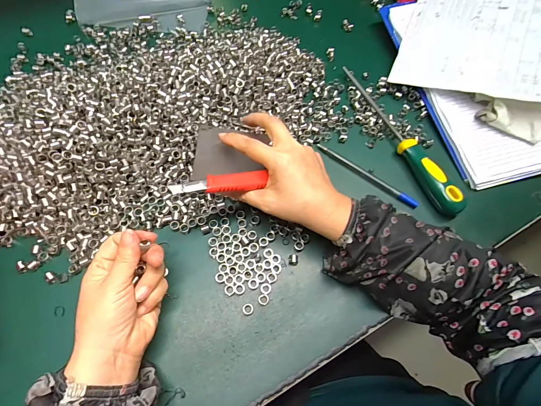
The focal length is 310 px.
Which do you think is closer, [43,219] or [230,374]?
[230,374]

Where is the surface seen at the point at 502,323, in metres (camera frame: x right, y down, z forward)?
(0.185, 0.096, 0.243)

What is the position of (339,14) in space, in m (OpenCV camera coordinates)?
(0.117, -0.321, 0.519)

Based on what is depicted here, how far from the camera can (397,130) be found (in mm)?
411

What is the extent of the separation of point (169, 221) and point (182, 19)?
34.6cm

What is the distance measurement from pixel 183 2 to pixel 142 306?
482mm

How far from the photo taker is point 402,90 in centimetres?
44.9

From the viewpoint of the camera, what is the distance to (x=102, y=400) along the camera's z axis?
0.752 feet

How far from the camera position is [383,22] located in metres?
0.49

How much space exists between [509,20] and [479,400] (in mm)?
474

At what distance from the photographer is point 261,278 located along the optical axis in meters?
0.32

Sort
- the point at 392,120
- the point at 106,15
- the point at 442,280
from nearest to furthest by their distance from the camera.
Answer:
the point at 442,280
the point at 392,120
the point at 106,15

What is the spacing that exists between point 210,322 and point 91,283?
0.379 ft

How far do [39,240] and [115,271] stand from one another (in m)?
0.14

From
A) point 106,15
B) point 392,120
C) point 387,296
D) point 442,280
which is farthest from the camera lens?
point 106,15

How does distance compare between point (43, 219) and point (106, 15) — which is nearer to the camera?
point (43, 219)

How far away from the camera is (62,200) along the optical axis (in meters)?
0.33

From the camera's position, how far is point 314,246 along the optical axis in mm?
346

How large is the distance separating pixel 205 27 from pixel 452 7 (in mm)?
372

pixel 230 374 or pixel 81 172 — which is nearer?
pixel 230 374

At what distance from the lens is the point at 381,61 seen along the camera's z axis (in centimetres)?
46.1

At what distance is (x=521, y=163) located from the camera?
47.1 centimetres

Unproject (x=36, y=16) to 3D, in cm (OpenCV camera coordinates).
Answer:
(-37.6, -29.9, 49.1)
